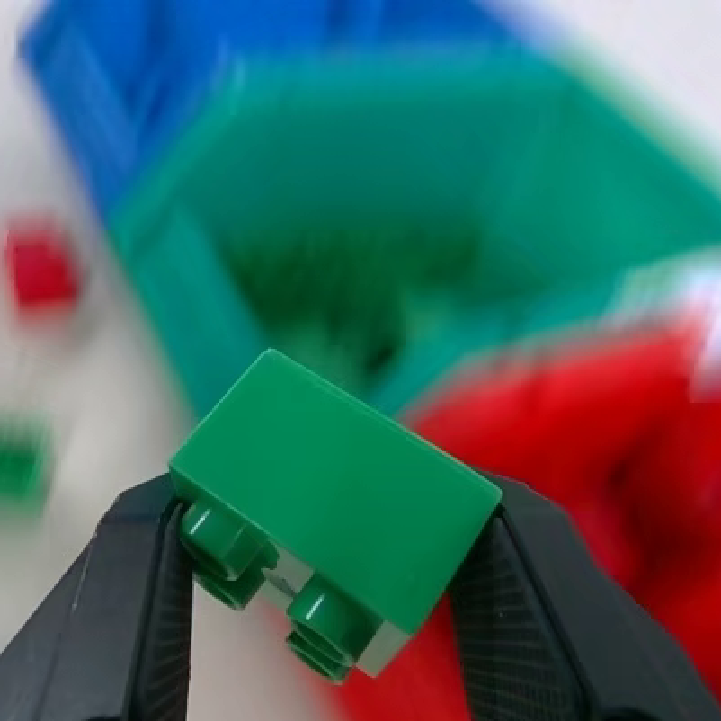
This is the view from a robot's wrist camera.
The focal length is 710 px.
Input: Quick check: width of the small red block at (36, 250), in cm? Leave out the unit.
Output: 2.2
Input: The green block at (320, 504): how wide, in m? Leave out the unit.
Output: 0.034
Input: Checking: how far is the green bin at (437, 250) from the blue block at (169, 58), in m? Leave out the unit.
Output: 0.142
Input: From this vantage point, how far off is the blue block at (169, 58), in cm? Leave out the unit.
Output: 29.9
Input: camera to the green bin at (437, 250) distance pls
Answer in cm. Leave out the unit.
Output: 26.9
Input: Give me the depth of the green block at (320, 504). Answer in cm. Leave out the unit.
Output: 8.1
